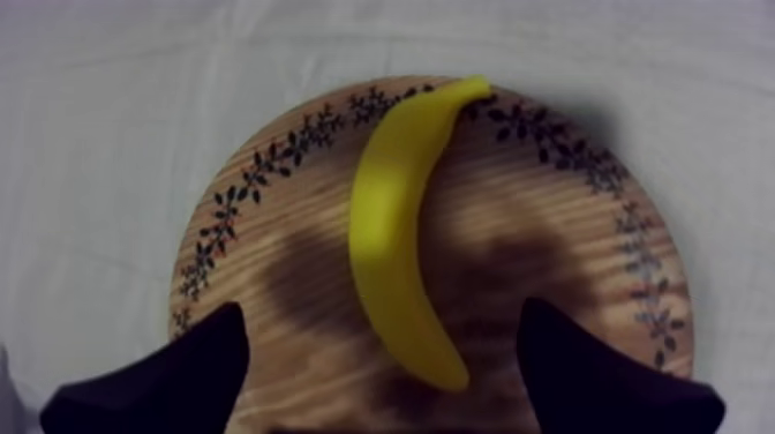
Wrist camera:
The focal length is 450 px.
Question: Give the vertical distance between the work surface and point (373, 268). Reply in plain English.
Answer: It's 3.7 cm up.

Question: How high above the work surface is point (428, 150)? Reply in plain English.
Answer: Its height is 2.9 cm.

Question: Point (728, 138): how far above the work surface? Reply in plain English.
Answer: It's 0.0 cm up.

